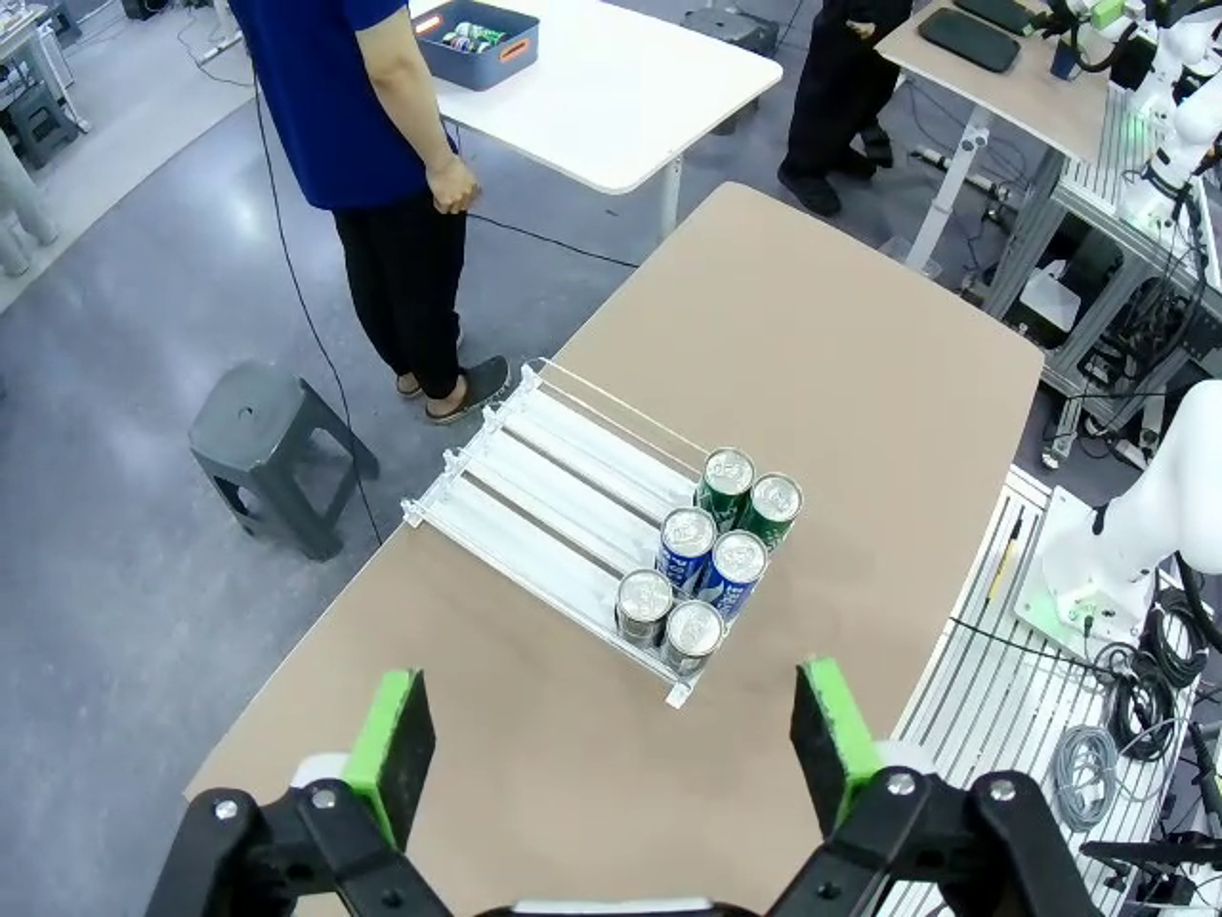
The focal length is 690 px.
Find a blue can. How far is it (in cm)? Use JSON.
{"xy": [690, 530], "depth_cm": 63.2}
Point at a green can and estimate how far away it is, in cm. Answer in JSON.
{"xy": [774, 505], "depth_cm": 64.5}
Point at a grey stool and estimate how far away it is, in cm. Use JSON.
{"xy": [260, 415], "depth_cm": 138.5}
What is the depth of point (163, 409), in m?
1.89
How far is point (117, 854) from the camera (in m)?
1.24
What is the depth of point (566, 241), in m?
2.18
